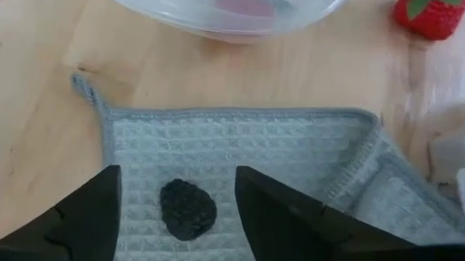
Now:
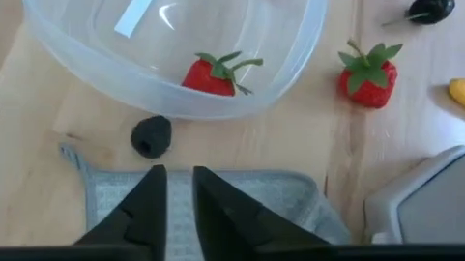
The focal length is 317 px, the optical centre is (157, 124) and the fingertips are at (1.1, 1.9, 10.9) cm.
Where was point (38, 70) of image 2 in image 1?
out of view
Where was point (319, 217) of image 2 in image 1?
[383, 154]
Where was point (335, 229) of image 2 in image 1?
[403, 168]
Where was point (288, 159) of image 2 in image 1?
[337, 97]
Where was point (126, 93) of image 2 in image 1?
[157, 4]
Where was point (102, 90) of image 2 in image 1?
[128, 5]
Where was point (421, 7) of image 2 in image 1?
out of view
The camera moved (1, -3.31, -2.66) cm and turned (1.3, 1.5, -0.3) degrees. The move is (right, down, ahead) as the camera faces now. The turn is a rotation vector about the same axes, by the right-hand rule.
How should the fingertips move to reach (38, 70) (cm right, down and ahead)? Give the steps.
Same point in image 1: out of view, so can't triangulate
Depth ≈ 20.2 cm
Right of the camera = (x − centre x) × depth / focal length = (38 − 157) × 20.2 / 317 = -7.6 cm
Down from the camera = (y − centre y) × depth / focal length = (70 − 124) × 20.2 / 317 = -3.4 cm
Offset = (right, down, depth) − fingertips = (-7.6, -3.4, 20.2) − (1.1, 1.9, 10.9) = (-8.7, -5.3, 9.3) cm
Would the fingertips close on that exact spot? no
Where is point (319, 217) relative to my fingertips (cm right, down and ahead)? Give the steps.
Same point in image 1: (383, 154)
Lens distortion: small
With the camera's turn undone = (383, 154) rotated by (-1.3, -1.5, 0.3) degrees = (371, 162)
Disparity in y = 162 − 217 = -55 px
Pixels from centre = 162 − 124 = 38 px
Depth = (focal length × move down − pixels from centre × move ahead) / disparity = (317 × (-3.31) − 38 × (-2.66)) / (-55) = (-1049.27 − (-101.08)) / (-55) = -948.19 / (-55) = 17.2 cm
Right of the camera = (x − centre x) × depth / focal length = (319 − 157) × 17.2 / 317 = 8.8 cm
Down from the camera = (y − centre y) × depth / focal length = (217 − 124) × 17.2 / 317 = 5.0 cm
Offset = (right, down, depth) − fingertips = (8.8, 5.0, 17.2) − (1.1, 1.9, 10.9) = (7.7, 3.1, 6.3) cm
Would the fingertips close on that exact spot? no
